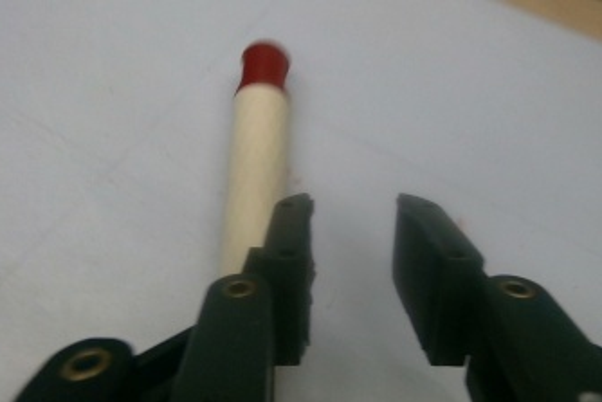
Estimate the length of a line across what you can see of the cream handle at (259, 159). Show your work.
Actual size ≈ 2.4 cm
Edge pixels: (230, 157), (289, 162)
Size in pixels = √((289 − 230)² + (162 − 157)²) = 59 px
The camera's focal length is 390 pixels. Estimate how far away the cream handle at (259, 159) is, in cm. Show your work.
Depth = focal length × actual size / size in pixels = 390 × 2.4 / 59 = 15.9 cm
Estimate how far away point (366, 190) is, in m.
0.17
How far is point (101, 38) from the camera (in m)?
0.19
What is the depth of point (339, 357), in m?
0.14
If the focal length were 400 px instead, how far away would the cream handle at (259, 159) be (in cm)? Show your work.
Depth = focal length × actual size / size in pixels = 400 × 2.4 / 59 = 16.3 cm
